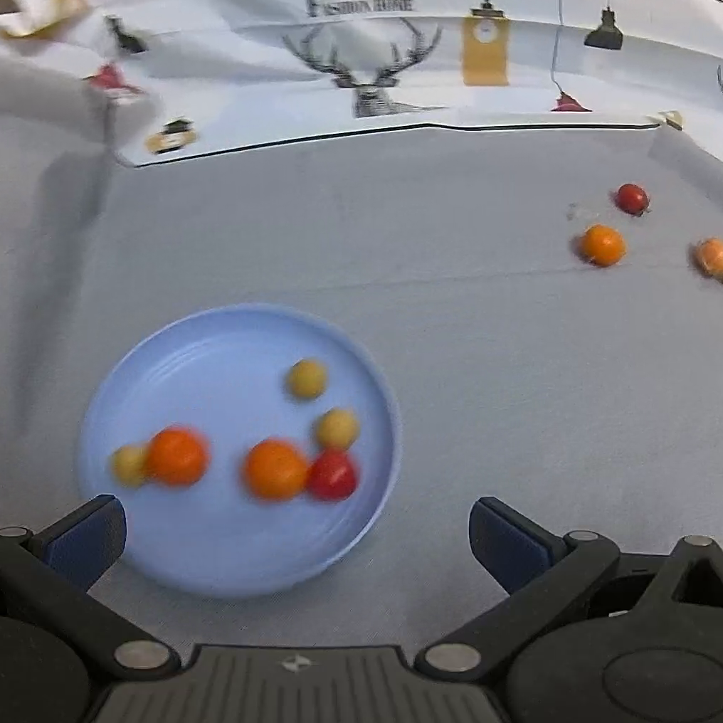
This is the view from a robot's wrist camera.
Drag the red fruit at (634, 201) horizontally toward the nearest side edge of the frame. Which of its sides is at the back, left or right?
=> left
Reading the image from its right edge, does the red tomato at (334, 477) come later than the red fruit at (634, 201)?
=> yes
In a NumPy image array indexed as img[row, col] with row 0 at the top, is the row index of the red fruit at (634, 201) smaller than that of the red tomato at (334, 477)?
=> yes
